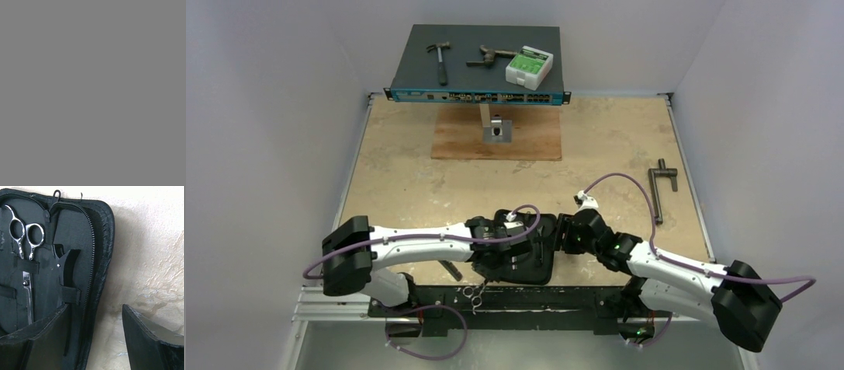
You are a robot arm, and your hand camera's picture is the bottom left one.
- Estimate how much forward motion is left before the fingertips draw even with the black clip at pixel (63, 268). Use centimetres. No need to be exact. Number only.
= 4
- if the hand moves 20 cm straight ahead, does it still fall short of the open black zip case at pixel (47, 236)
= No
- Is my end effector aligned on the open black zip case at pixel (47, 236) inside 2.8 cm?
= No
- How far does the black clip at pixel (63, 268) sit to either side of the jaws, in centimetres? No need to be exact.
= left 3
